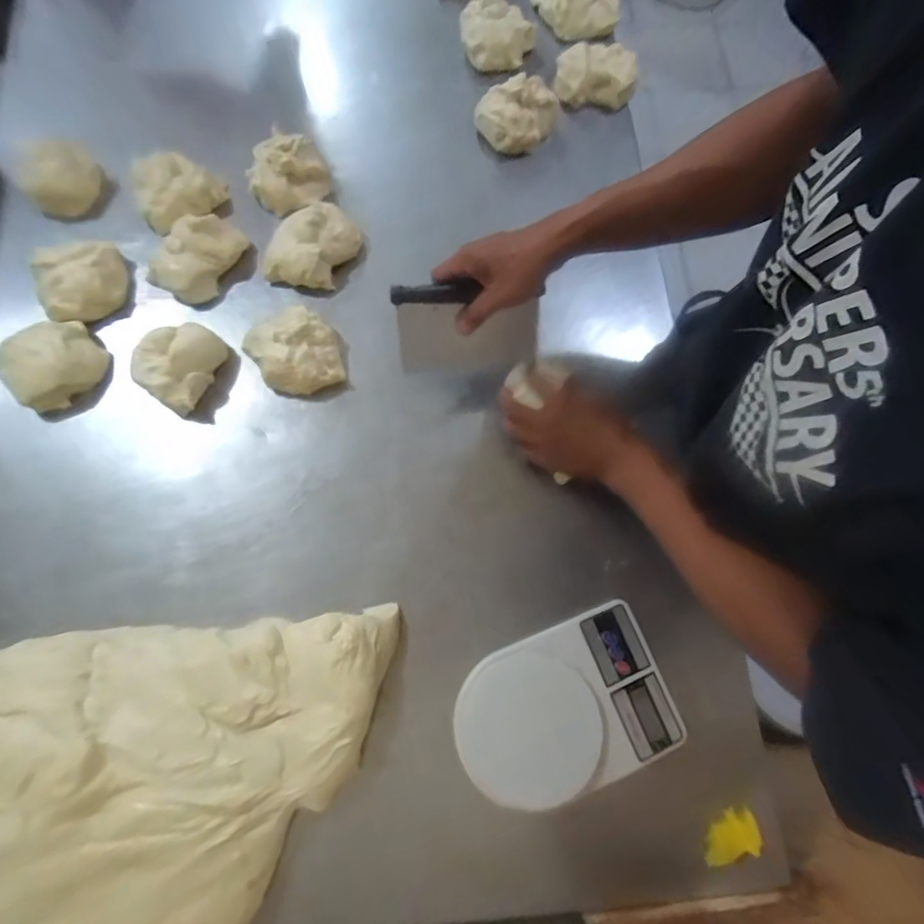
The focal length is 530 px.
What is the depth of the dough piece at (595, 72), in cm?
74.2
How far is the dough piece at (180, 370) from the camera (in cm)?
60.5
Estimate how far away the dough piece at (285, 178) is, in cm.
68.6
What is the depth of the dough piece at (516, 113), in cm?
71.8
